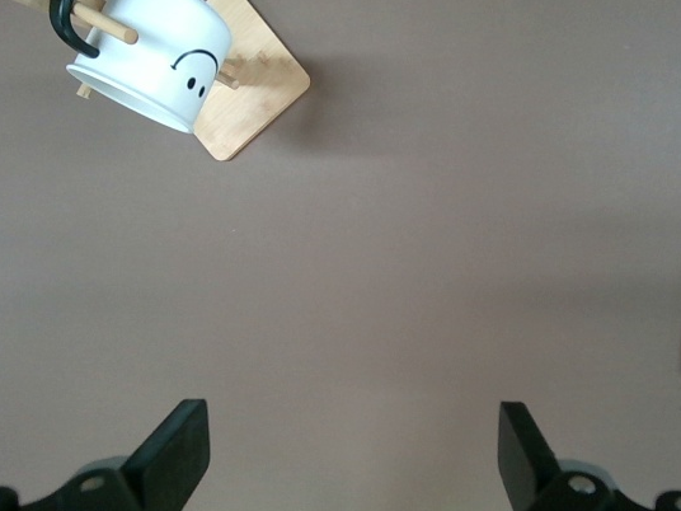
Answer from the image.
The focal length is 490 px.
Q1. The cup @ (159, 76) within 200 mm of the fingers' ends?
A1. no

